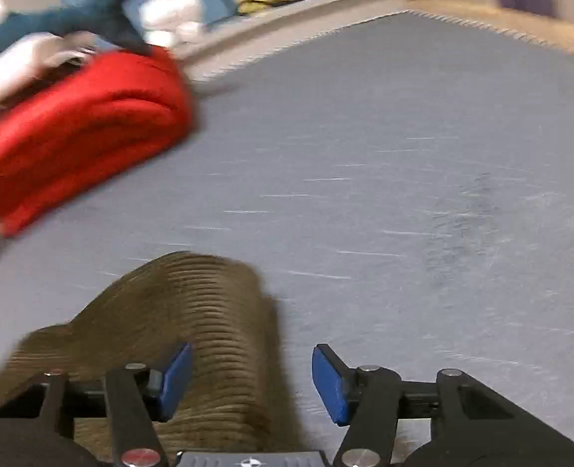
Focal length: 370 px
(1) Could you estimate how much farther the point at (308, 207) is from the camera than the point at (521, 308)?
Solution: 7.6 inches
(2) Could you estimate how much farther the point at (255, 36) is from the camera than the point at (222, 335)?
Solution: 35.4 inches
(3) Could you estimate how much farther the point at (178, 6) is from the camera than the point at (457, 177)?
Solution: 26.9 inches
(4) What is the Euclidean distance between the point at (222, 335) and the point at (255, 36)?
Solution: 45.7 inches
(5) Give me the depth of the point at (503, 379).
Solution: 8.4 inches
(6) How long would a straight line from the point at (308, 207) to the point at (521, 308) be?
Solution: 10.4 inches
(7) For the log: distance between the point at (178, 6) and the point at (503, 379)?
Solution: 52.3 inches
